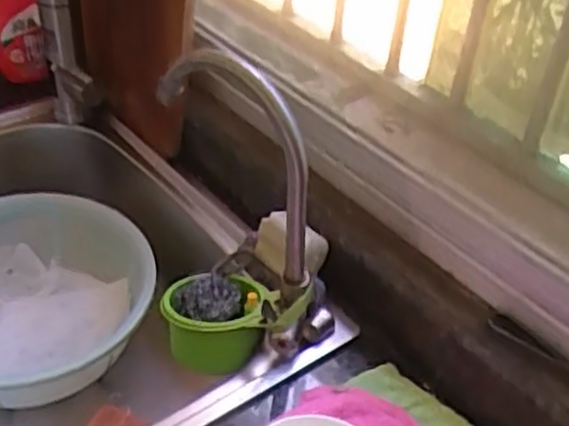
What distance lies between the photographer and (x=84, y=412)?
2.791 feet

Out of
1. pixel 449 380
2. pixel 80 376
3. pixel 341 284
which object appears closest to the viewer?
pixel 449 380

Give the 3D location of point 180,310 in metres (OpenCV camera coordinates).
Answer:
(-0.102, 0.096, 0.704)

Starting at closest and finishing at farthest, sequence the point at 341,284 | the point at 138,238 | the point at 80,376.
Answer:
the point at 341,284, the point at 80,376, the point at 138,238

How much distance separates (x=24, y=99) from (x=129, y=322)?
400mm

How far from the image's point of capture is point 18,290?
0.965 metres

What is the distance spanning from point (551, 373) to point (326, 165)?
297mm

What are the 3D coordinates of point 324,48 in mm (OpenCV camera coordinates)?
(52, -216, 948)

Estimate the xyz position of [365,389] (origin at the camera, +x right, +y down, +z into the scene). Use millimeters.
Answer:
(75, 164, 675)

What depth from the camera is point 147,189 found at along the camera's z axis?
936 mm

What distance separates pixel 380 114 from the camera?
872mm

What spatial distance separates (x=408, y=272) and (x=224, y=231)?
0.247 m

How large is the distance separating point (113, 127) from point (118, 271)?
0.631ft

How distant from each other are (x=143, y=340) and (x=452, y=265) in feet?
1.303

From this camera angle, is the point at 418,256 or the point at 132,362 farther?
the point at 132,362

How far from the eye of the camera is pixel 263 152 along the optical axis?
814 mm

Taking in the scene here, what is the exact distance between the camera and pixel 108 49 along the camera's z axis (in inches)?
41.65

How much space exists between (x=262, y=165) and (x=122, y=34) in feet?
1.093

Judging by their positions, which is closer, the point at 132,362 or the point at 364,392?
the point at 364,392

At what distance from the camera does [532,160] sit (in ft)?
2.561

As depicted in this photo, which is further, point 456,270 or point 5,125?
point 5,125

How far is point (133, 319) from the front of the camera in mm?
818

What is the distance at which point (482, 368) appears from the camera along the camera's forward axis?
24.21 inches
